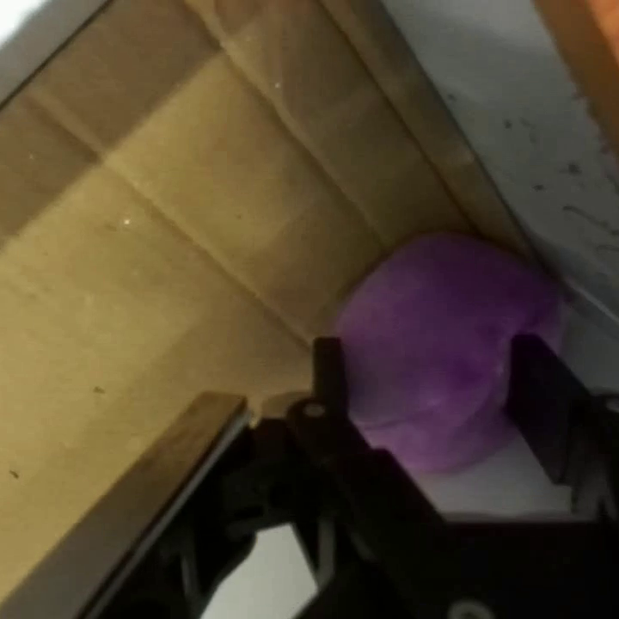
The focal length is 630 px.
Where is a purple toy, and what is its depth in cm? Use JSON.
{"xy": [435, 310], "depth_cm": 16.3}
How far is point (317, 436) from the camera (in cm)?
11.7
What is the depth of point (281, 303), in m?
0.186
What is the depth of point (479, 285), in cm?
16.5
